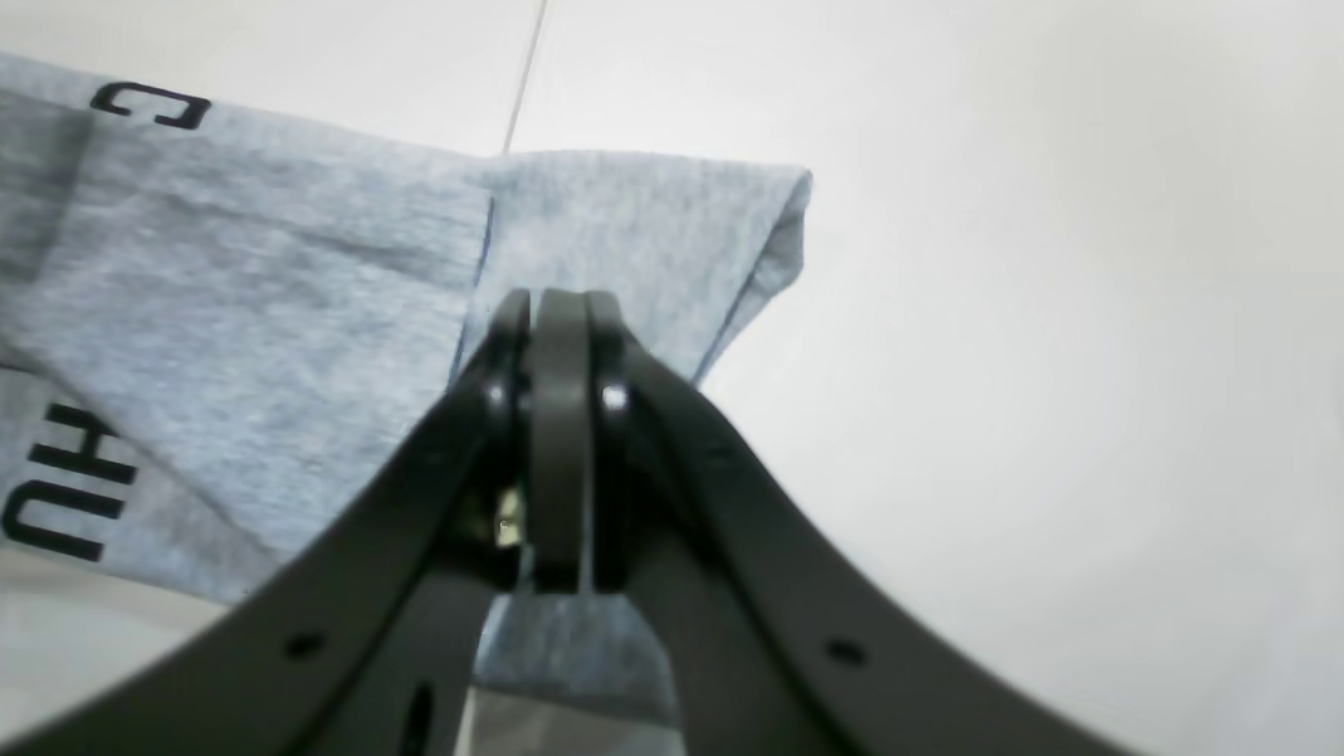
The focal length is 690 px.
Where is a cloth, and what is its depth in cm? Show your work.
Position in the image: (131, 291)
Endpoints: (216, 599), (287, 117)
Apparent size = sqrt((287 - 216)^2 + (599 - 117)^2) = 487 px
Real size ≈ 15.6 cm
Distance from the camera = focal length * real size / apparent size = 690 * 15.6 / 487 = 22.1 cm
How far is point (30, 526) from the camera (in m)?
0.223
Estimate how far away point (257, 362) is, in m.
0.221
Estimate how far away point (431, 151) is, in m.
0.216
